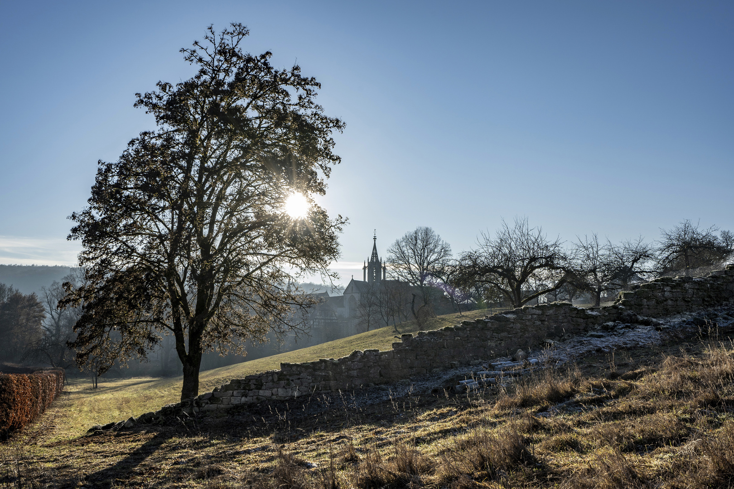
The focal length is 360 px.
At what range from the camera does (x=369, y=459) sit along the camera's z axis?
4137 mm

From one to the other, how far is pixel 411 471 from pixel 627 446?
87.1 inches

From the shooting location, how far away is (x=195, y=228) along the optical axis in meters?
10.5

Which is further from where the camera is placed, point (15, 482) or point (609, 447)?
point (15, 482)

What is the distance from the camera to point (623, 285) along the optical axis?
1039 inches

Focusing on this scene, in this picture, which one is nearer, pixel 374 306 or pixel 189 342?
pixel 189 342

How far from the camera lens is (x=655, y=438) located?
3.70 m

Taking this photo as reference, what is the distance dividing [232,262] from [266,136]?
13.7 ft

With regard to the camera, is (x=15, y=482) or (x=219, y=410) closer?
(x=15, y=482)

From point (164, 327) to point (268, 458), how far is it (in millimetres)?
8242

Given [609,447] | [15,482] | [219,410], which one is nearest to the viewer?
[609,447]

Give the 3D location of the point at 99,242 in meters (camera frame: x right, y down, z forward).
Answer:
(-7.41, -0.06, 10.02)

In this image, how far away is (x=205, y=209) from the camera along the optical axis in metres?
11.4

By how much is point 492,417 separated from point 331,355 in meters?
22.9

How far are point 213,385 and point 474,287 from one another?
1854 cm

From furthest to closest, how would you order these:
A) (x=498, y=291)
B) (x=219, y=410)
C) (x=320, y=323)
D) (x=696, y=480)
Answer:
(x=320, y=323)
(x=498, y=291)
(x=219, y=410)
(x=696, y=480)

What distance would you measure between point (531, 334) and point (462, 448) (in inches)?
377

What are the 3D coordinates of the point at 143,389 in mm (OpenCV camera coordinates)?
(-19276, 12544, 31266)

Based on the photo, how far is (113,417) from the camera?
17.9 meters

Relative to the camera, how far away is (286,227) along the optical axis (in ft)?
36.0

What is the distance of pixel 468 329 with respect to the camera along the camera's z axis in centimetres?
1273

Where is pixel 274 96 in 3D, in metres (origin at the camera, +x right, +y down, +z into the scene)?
(-3.09, -4.97, 12.13)

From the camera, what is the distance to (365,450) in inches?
184
